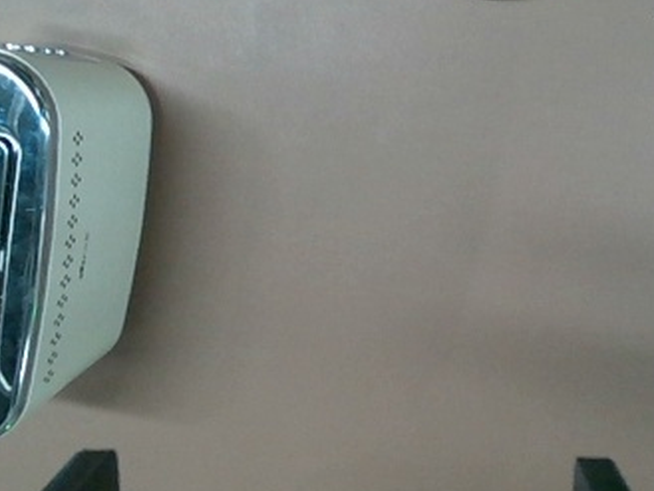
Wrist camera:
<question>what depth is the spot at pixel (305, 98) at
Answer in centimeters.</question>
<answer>61.3 centimetres</answer>
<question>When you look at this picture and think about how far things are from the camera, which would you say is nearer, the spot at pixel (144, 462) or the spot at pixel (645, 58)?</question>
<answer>the spot at pixel (645, 58)</answer>
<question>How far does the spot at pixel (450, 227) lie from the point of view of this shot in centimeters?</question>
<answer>61.5 centimetres</answer>
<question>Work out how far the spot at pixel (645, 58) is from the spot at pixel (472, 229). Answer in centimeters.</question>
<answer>18.9 centimetres</answer>
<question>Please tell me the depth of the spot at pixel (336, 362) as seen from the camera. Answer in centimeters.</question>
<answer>65.1 centimetres</answer>
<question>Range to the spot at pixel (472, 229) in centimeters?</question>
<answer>61.3 centimetres</answer>
